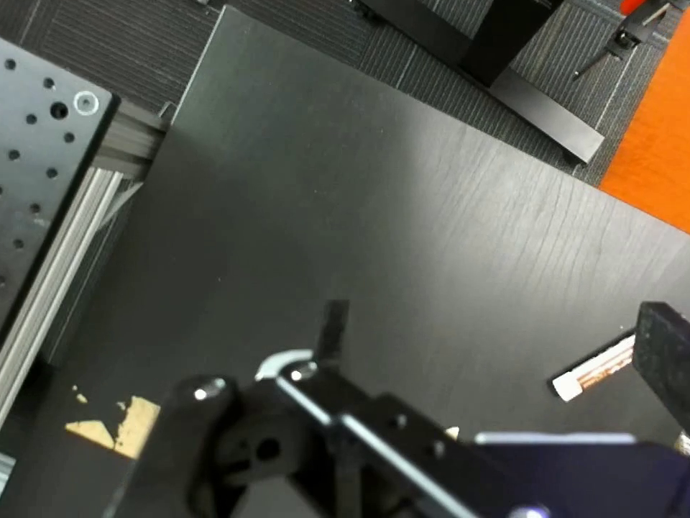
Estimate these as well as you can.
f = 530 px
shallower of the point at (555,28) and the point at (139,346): point at (139,346)
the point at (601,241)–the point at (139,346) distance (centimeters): 39.6
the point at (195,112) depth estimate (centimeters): 43.9
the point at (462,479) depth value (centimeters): 7.5
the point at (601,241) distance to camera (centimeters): 42.9
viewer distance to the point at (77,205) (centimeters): 38.1
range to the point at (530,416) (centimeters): 44.1
